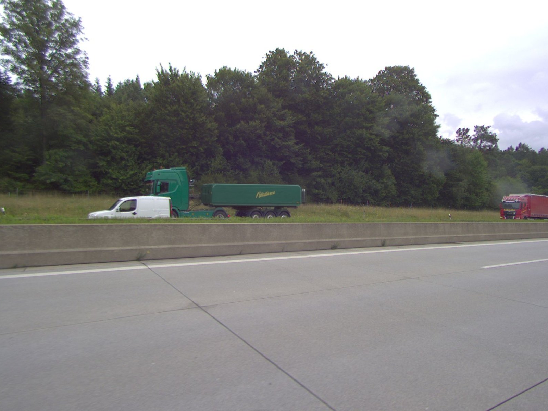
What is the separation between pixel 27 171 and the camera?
43.1m

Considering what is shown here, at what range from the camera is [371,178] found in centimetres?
5866

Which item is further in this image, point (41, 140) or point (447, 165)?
point (447, 165)

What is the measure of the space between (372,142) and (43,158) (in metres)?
48.2

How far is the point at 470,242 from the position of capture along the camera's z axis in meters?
15.7

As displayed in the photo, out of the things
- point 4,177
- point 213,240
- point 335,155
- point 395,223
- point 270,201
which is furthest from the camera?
point 335,155

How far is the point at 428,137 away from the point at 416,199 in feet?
37.4

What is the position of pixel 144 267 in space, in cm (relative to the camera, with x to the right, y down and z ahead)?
(-298, 138, 765)

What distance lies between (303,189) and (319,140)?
124ft

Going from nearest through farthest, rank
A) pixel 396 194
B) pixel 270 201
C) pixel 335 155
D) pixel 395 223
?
pixel 395 223 → pixel 270 201 → pixel 335 155 → pixel 396 194

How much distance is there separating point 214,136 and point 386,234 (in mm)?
35598

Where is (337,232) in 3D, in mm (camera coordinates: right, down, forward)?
(2482, 1006, 13417)

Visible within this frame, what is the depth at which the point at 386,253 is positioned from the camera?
36.6 feet

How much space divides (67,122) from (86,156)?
24.6ft

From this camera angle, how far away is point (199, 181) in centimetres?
2335

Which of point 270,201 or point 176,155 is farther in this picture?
point 176,155

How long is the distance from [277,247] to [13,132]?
42082mm

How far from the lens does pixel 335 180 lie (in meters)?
58.5

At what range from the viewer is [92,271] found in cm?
722

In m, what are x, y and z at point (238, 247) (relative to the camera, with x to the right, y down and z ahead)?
(-1.16, 1.34, 10.99)

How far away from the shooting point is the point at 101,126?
41.1m

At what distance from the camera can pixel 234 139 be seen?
158ft
